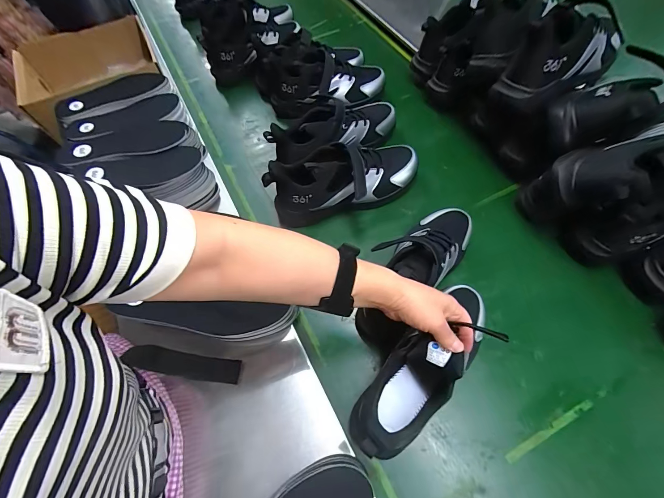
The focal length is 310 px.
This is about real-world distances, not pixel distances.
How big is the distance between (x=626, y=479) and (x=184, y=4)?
131.1cm

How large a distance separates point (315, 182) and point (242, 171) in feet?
0.70

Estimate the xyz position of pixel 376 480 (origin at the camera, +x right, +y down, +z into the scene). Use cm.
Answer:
(5.7, 29.5, 39.5)

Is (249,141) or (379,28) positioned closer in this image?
(249,141)

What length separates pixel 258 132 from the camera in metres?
0.68

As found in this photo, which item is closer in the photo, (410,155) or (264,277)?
(264,277)

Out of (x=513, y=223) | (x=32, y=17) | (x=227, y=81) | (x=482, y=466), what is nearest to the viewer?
(x=482, y=466)

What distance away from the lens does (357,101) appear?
69.4 centimetres

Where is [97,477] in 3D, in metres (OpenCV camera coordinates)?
(-0.154, 0.150, 0.203)

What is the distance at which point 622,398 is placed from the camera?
424 millimetres

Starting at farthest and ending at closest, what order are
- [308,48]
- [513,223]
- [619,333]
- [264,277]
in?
[308,48], [513,223], [619,333], [264,277]

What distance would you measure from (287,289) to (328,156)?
30.3cm

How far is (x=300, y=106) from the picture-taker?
2.258ft

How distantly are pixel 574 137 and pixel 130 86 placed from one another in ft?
2.60

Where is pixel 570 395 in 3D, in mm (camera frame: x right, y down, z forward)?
(332, 204, 431)

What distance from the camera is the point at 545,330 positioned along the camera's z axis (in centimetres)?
47.0

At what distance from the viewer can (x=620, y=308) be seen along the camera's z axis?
1.558ft

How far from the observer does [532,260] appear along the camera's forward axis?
519mm

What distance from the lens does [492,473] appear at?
1.300 feet

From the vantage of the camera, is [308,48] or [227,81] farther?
[227,81]

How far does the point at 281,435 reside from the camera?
504 mm

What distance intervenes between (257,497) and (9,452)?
392mm

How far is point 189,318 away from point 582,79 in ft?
2.37
